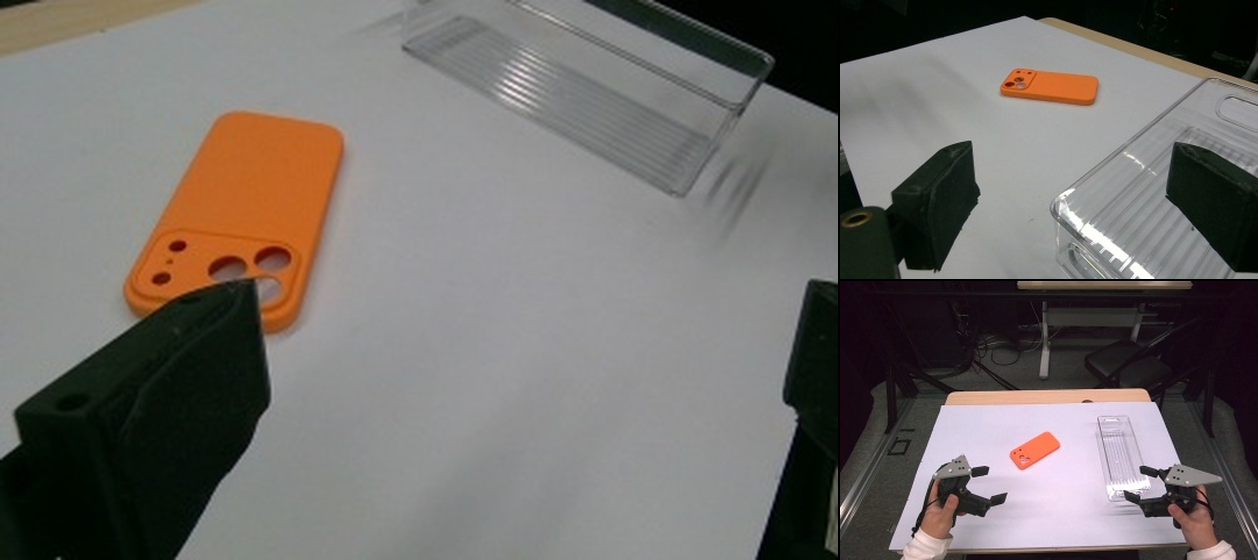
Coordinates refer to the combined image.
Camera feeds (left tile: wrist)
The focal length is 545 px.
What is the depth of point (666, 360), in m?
0.281
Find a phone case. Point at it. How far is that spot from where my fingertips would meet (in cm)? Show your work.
Where the fingertips would meet: pixel (540, 330), depth ≈ 11.2 cm
Phone case: pixel (239, 217), depth ≈ 27.0 cm
Forward = object depth - fingertip depth = 27.0 - 11.2 = 15.8 cm
Right of the fingertips ≈ -13.5 cm
Down from the fingertips ≈ -4.7 cm
Total distance = √(forward² + right² + down²) = √(15.8² + (-13.5)² + (-4.7)²) = 21.3 cm
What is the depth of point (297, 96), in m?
0.364
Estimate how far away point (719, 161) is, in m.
0.418
